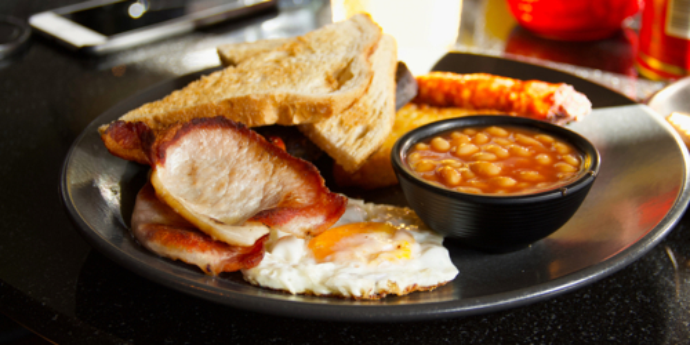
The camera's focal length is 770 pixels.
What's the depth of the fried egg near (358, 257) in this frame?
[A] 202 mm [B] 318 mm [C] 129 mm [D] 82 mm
[B]
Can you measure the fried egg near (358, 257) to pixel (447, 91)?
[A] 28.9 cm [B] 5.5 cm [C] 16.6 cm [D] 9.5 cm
[C]
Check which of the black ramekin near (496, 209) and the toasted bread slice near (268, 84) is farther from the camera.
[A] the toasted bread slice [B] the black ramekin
[A]
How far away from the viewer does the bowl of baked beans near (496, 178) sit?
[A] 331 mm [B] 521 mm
[A]
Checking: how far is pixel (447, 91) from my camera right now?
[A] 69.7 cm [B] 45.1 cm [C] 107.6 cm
[B]
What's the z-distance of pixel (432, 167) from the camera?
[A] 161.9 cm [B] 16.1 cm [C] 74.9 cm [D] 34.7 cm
[D]
